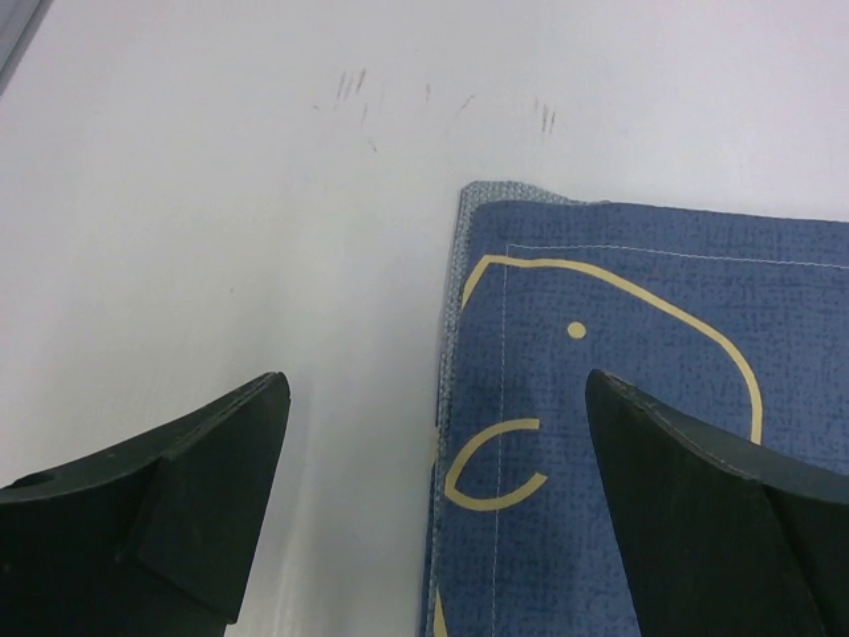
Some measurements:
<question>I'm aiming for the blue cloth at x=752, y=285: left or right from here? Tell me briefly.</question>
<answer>My answer: right.</answer>
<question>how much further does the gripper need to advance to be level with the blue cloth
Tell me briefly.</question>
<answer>Roughly 5.4cm.</answer>
